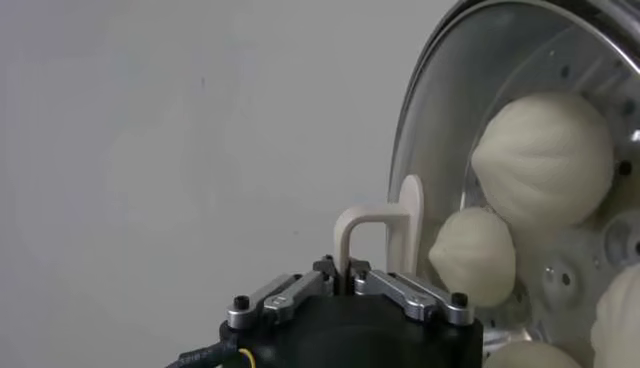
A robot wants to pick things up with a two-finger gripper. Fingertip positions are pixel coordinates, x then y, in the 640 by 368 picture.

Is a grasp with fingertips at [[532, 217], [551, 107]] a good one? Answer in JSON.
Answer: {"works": false, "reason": "slips"}

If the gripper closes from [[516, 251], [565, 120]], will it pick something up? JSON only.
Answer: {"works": false, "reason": "slips"}

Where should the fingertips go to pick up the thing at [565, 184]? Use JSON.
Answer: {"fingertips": [[528, 240], [555, 79]]}

